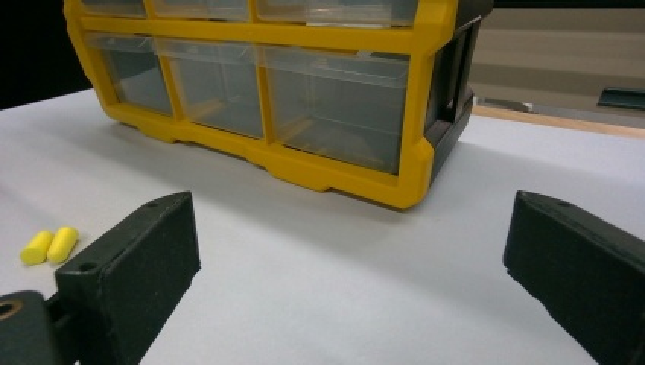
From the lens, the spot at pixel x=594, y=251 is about 0.069m away.
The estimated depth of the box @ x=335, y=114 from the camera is 0.239m.
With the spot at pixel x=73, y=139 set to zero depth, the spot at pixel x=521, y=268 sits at -0.282m.
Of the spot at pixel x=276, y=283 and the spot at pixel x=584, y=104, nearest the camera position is the spot at pixel x=276, y=283.
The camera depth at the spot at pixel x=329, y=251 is 0.203m.
